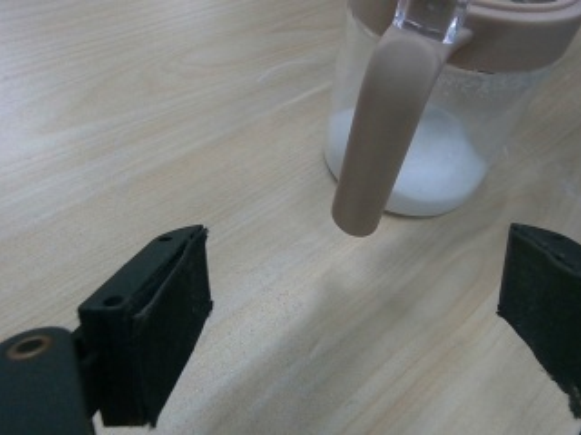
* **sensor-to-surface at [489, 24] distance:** 10.4 cm
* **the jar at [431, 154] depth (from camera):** 14.7 cm
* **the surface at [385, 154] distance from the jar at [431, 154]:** 4.4 cm
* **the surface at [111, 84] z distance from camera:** 22.5 cm
